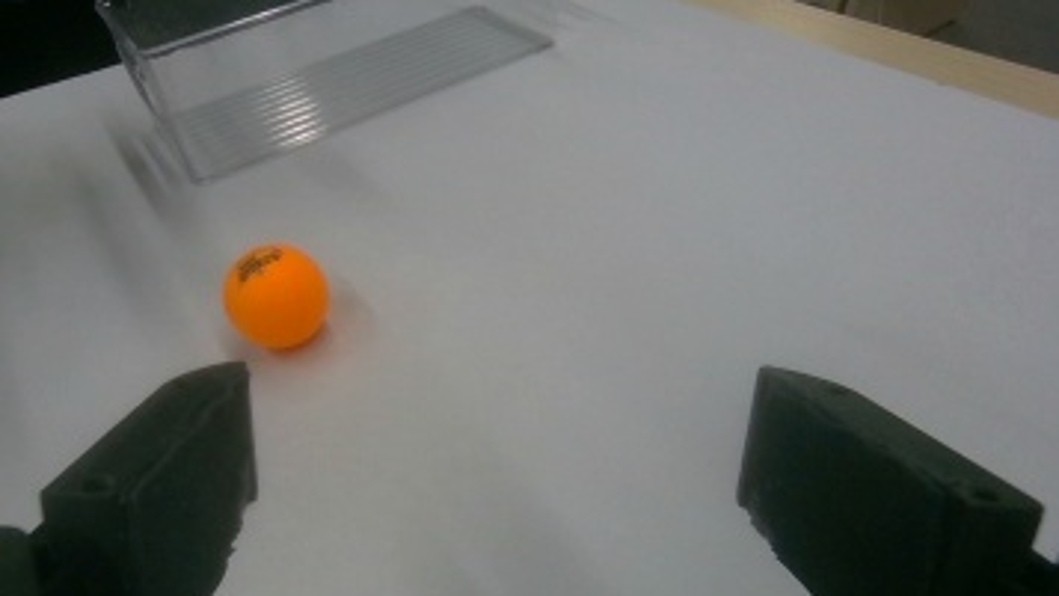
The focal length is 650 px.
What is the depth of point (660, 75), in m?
0.385
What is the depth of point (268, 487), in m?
0.218
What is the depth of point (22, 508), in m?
0.221
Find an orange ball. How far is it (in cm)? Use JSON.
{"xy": [274, 295], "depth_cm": 23.3}
